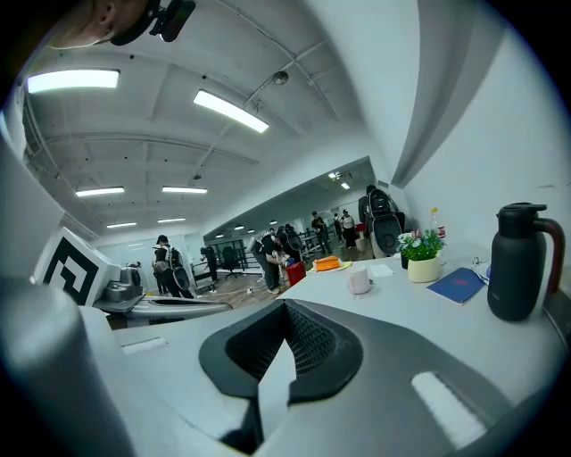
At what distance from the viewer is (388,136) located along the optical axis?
998mm

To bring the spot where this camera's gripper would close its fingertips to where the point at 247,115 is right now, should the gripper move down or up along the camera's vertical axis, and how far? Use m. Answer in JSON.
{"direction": "up", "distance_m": 1.674}

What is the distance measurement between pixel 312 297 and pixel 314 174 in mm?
2660

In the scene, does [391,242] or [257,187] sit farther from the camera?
[257,187]

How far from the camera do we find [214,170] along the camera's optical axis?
3530 millimetres

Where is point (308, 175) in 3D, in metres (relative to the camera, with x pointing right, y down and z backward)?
(0.489, -1.191, -2.774)

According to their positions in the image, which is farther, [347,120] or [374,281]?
[347,120]

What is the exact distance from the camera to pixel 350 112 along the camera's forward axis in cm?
201.6

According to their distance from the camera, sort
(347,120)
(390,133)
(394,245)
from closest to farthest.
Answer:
(390,133)
(394,245)
(347,120)

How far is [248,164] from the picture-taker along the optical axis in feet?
12.34

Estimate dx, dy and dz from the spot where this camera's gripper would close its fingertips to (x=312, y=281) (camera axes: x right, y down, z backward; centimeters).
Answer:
(15.4, 22.5, -59.1)

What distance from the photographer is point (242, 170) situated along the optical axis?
13.118 feet

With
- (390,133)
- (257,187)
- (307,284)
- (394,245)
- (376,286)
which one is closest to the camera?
(376,286)

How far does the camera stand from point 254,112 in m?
1.75

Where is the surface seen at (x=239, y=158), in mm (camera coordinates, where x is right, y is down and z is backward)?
(-1173, -1834, -3097)

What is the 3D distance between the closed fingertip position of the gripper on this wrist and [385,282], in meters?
0.54

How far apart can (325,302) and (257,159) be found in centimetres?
386.5

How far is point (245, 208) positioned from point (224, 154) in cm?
170.3

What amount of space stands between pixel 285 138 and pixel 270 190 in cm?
134.3

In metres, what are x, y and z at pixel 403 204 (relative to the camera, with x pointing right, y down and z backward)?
(1.865, -0.404, -1.710)

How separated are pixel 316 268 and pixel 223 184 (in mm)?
4908

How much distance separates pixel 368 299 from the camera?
378 mm

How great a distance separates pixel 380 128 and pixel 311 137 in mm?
1785

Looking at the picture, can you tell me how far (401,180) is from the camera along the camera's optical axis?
5.182 feet

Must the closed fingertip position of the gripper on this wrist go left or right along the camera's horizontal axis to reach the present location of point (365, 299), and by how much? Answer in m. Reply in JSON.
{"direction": "right", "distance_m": 0.274}

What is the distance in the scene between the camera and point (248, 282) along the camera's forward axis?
11.197 ft

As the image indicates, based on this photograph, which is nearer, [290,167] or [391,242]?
[391,242]
